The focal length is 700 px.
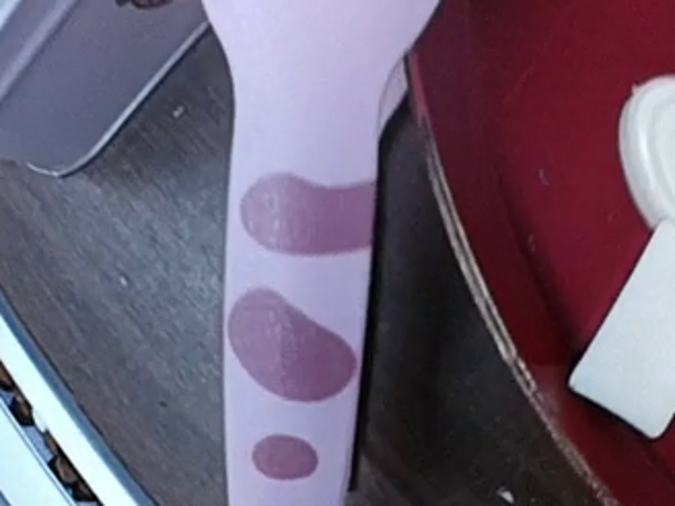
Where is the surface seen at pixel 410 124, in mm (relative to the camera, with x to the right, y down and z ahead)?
(16, -29, 154)

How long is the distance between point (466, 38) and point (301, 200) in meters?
0.061

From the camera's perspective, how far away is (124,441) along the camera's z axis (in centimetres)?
17.2

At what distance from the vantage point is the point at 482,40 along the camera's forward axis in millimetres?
146

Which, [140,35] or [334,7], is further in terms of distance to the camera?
[140,35]

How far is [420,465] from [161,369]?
0.223 feet

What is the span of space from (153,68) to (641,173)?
11.6cm

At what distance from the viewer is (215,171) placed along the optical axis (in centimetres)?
16.7

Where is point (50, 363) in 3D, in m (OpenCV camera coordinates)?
(-0.080, 0.029, 0.181)

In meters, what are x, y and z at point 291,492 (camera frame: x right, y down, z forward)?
(-0.008, 0.041, 0.116)

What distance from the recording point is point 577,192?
14.0cm

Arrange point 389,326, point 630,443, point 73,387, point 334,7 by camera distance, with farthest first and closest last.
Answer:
point 73,387
point 389,326
point 630,443
point 334,7

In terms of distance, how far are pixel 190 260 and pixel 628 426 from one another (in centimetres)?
10.8

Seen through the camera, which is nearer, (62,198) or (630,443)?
(630,443)

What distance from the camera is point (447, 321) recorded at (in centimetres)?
15.0

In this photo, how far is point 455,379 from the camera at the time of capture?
14.9 centimetres

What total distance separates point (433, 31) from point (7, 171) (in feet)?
0.420

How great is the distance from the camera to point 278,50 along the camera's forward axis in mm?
108

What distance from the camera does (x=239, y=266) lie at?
113 mm

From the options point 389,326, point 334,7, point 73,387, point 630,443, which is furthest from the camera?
point 73,387

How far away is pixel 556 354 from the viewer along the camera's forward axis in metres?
0.130

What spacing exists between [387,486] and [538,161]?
0.079 metres
